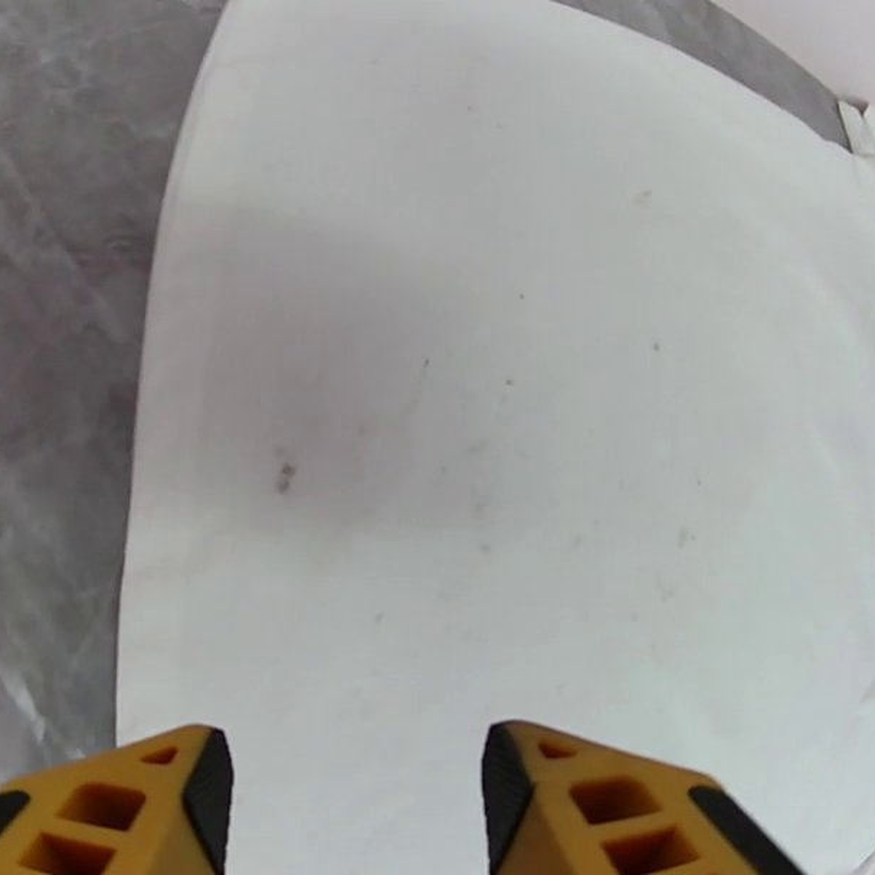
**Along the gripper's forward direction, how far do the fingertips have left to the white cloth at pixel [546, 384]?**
14.0 centimeters

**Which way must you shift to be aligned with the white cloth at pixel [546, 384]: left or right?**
right

